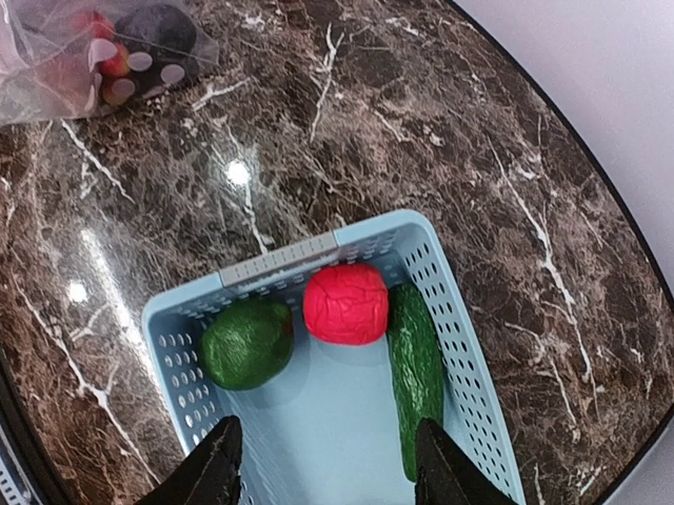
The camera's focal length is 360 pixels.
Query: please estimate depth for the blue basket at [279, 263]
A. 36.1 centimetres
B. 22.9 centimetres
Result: B. 22.9 centimetres
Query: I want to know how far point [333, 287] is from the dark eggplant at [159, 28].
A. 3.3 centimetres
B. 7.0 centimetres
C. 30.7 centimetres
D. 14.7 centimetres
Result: C. 30.7 centimetres
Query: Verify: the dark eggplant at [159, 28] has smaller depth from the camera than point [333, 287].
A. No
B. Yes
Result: A. No
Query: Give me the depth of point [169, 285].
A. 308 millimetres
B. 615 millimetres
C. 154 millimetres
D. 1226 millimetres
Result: A. 308 millimetres
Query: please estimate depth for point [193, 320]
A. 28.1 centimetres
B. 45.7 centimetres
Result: A. 28.1 centimetres
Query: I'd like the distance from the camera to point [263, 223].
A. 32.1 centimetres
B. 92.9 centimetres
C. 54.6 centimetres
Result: A. 32.1 centimetres
